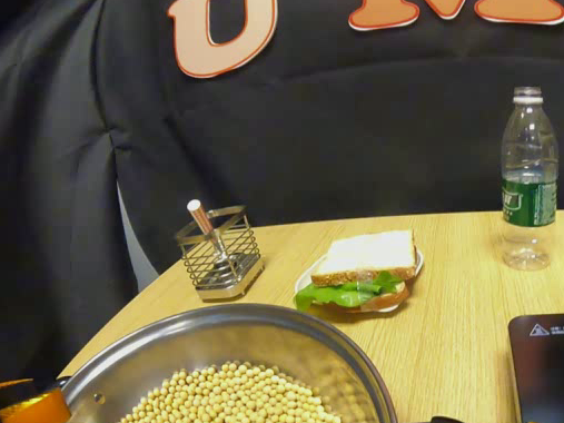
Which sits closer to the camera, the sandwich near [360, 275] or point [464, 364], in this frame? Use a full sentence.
Between the sandwich near [360, 275] and point [464, 364], the lens is nearest to point [464, 364].
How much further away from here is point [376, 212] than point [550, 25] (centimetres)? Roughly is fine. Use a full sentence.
The range offset of point [376, 212] beyond point [550, 25] is 26 cm.
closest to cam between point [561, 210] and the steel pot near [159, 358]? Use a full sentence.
Comparing how far point [561, 210] and the steel pot near [159, 358] are from the camera, the nearer is the steel pot near [159, 358].
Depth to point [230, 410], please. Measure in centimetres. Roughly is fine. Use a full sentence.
Point [230, 410] is at a depth of 22 cm.
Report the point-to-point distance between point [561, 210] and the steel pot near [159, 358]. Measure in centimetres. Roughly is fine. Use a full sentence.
Measured point to point, point [561, 210] and the steel pot near [159, 358] are 59 cm apart.
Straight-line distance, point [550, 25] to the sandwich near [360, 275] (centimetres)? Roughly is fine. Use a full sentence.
From point [550, 25] to the sandwich near [360, 275] it is 54 cm.
